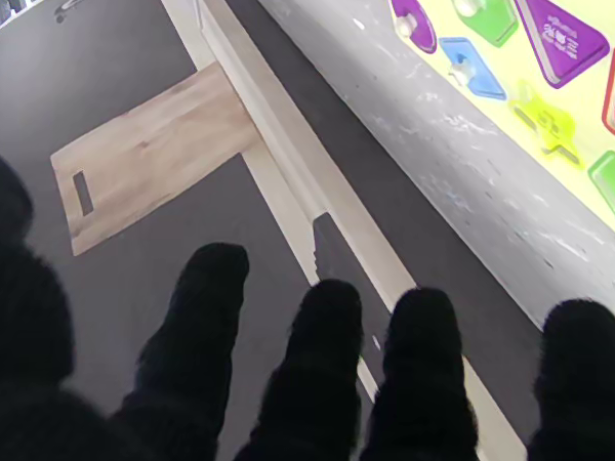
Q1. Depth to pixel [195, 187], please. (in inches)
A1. 29.2 in

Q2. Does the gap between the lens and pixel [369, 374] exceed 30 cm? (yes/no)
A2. yes

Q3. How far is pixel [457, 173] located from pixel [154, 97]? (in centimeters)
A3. 57.2 cm

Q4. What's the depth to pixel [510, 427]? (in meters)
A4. 0.529 m

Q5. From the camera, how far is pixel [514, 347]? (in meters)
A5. 0.551 m

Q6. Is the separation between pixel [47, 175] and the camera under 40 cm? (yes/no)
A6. no

